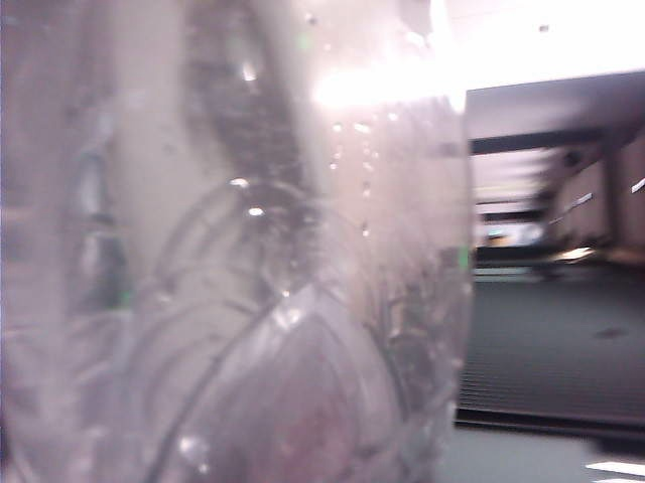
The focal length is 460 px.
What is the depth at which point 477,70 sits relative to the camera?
14.668ft

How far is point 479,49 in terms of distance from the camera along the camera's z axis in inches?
177.23

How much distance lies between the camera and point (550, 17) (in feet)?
14.311

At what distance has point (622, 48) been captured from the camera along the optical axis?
4107mm

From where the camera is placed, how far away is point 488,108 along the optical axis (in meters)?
5.029

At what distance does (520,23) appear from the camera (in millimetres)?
4441

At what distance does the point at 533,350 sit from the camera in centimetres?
238.2

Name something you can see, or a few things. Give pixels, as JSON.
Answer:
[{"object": "bottle", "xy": [252, 283]}]

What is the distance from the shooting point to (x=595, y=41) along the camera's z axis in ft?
13.706
